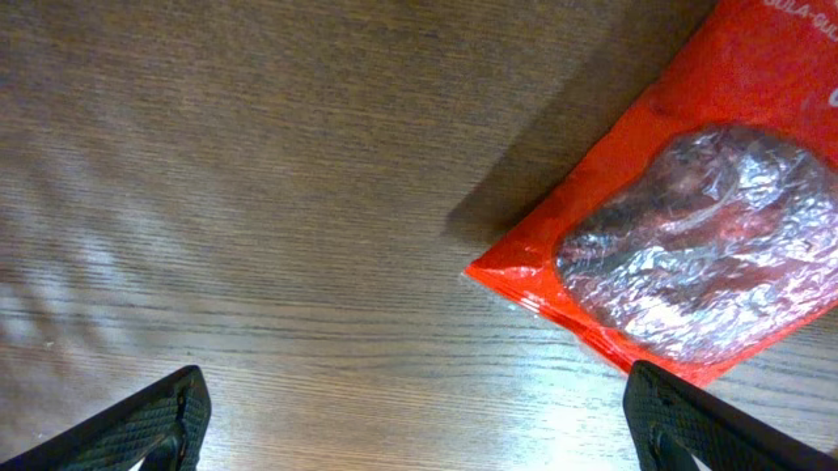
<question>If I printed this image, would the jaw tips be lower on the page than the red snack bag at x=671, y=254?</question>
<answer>Yes.</answer>
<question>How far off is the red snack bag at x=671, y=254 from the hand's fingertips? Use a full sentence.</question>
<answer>Right now, the red snack bag at x=671, y=254 is 97 millimetres from the gripper tips.</answer>
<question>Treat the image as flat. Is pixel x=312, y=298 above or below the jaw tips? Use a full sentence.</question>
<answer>In the image, pixel x=312, y=298 is above the jaw tips.</answer>
